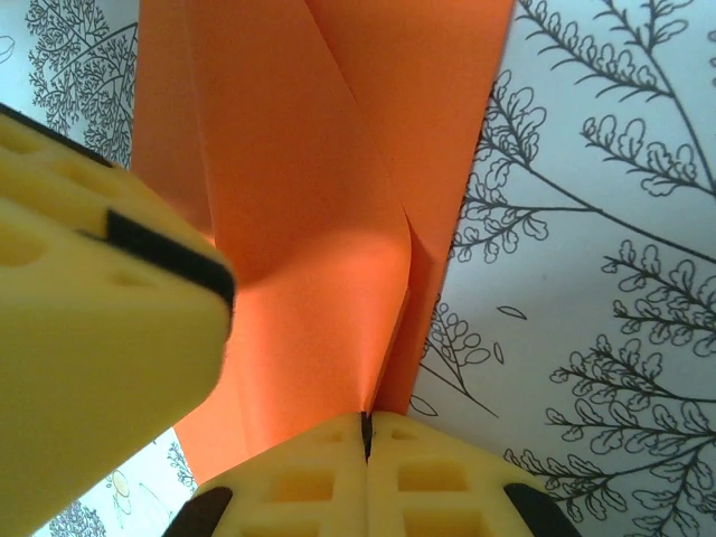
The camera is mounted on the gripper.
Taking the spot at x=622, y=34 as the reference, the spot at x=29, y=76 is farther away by 88mm.
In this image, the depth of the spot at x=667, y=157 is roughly 61mm.
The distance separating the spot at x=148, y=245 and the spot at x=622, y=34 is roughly 74mm.
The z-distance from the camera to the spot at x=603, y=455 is 71mm.
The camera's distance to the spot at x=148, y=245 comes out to 63mm.
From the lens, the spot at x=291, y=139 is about 91mm away.
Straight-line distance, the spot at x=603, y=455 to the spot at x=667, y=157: 48mm.
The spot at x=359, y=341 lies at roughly 92mm from the camera.
